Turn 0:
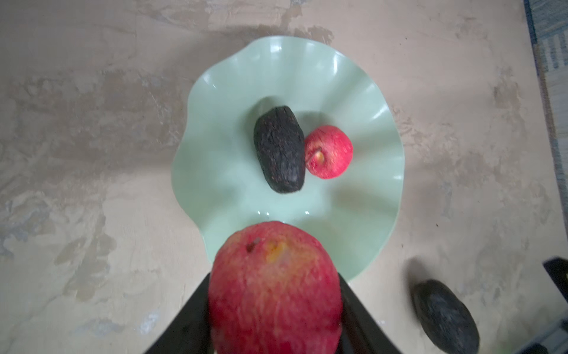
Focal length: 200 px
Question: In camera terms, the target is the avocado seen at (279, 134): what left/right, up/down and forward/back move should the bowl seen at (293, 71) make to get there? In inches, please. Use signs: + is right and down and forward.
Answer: [-0.6, 2.4, -0.5]

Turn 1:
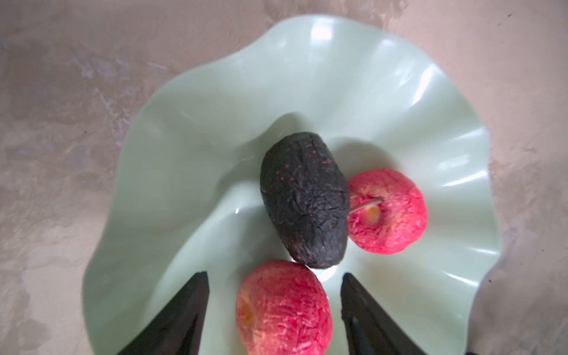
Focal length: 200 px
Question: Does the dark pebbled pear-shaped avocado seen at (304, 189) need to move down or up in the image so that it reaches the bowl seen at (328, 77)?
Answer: up

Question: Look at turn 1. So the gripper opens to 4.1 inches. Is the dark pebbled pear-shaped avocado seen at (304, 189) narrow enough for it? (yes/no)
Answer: yes

